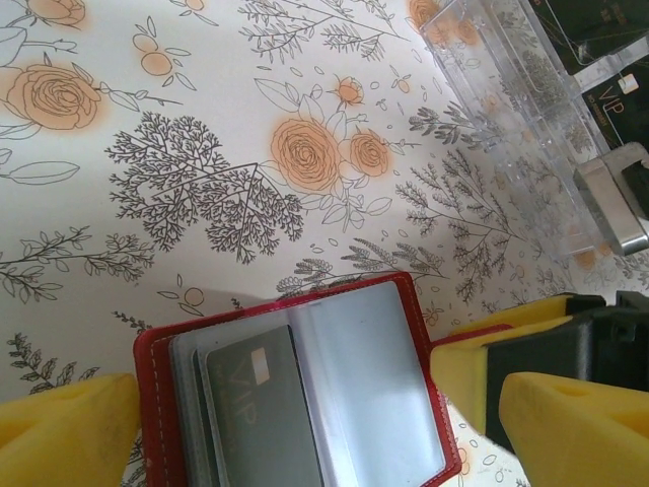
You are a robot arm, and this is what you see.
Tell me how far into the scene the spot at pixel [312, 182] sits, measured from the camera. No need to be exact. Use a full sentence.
The range from the camera to the spot at pixel [312, 182] is 20 cm.
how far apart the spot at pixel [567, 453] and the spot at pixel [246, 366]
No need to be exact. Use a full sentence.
Measured in 3D, the distance from the spot at pixel [567, 453] to the spot at pixel [246, 366] is 10 cm.
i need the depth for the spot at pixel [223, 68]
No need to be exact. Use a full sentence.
In camera coordinates, the spot at pixel [223, 68] has a depth of 19 cm.
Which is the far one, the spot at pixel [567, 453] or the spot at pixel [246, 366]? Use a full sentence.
Comparing the spot at pixel [567, 453] with the spot at pixel [246, 366], the object at greater depth is the spot at pixel [246, 366].
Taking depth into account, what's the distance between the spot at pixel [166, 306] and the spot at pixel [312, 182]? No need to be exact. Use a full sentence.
The segment joining the spot at pixel [166, 306] and the spot at pixel [312, 182] has a length of 9 cm.
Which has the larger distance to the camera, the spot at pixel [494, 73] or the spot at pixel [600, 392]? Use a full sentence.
Depth comparison of the spot at pixel [494, 73] and the spot at pixel [600, 392]: the farther is the spot at pixel [494, 73].
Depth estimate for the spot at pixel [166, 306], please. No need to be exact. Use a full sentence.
The spot at pixel [166, 306] is at a depth of 15 cm.
